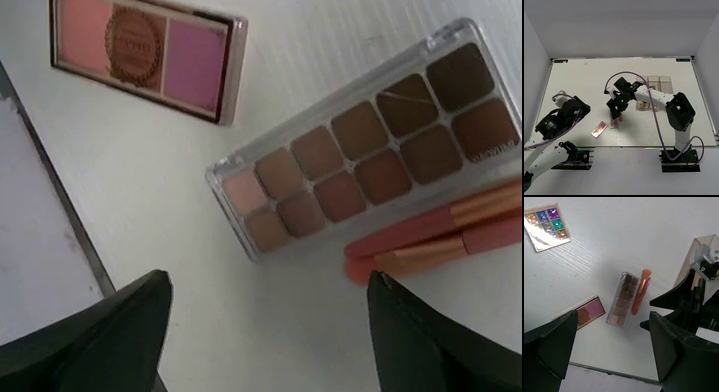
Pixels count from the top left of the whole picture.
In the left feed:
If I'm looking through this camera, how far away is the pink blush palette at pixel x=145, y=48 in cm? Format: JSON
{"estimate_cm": 22.3}
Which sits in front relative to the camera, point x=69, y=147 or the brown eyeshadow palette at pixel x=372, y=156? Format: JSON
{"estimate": "brown eyeshadow palette at pixel x=372, y=156"}
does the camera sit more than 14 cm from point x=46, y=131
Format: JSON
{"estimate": true}
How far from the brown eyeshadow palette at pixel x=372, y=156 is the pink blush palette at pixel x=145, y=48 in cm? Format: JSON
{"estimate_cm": 11.6}
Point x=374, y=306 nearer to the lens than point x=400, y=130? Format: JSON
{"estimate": true}
